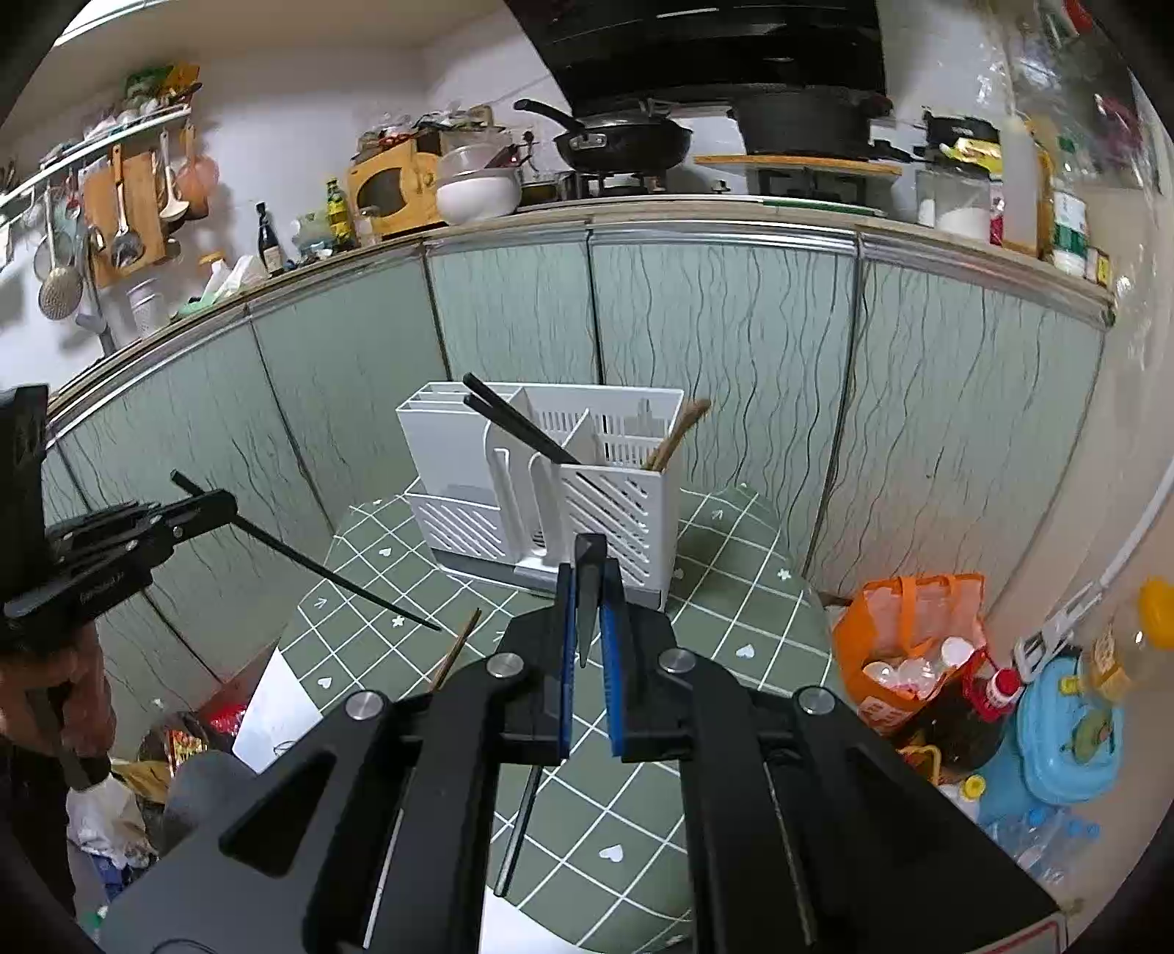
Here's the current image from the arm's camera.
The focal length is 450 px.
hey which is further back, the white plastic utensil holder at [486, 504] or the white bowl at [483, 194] The white bowl is farther.
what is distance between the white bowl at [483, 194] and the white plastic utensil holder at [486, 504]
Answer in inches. About 28.6 inches, straight-line.
